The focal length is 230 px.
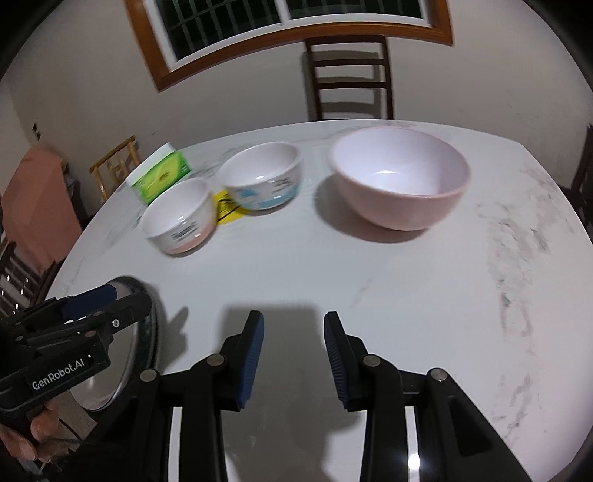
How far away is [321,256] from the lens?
24.0 cm

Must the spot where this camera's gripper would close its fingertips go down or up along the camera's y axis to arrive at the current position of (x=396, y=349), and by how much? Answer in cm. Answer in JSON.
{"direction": "down", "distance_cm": 4.0}

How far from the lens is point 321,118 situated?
869 millimetres

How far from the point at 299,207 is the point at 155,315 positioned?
0.222 m

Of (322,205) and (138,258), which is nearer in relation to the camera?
(322,205)

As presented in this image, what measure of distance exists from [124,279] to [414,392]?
31.7cm

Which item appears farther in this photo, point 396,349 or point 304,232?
point 304,232

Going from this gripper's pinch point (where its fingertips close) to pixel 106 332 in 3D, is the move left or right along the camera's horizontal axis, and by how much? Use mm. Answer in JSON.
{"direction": "left", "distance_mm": 109}

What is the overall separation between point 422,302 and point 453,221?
0.410 feet

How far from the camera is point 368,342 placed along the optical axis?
17.4 cm

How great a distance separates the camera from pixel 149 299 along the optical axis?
0.456 ft

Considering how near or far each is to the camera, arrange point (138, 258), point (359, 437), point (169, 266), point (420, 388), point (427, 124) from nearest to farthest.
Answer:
point (420, 388) → point (359, 437) → point (169, 266) → point (138, 258) → point (427, 124)

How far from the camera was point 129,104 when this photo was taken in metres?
0.908

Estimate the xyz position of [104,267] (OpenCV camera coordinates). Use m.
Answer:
(-0.367, 0.022, 0.331)

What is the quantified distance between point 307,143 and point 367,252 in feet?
0.989

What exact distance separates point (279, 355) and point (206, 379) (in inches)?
5.00

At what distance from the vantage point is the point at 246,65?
77.9 cm

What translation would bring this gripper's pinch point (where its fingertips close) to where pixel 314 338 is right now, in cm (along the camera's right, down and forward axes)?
(1.8, 3.4, 5.7)

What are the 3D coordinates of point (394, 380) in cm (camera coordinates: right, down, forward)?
(3.4, 4.2, 6.3)

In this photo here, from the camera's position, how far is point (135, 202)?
18.29 inches

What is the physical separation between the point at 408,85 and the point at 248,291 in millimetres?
1130

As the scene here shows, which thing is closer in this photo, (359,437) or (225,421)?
(359,437)

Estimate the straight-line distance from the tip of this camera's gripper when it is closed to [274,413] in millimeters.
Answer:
92

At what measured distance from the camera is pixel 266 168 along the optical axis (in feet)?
1.076

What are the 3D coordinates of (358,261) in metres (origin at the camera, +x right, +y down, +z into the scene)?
(0.067, 0.006, 0.225)

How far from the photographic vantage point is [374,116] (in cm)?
91.1

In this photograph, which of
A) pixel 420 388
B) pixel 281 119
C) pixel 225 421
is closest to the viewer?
pixel 420 388
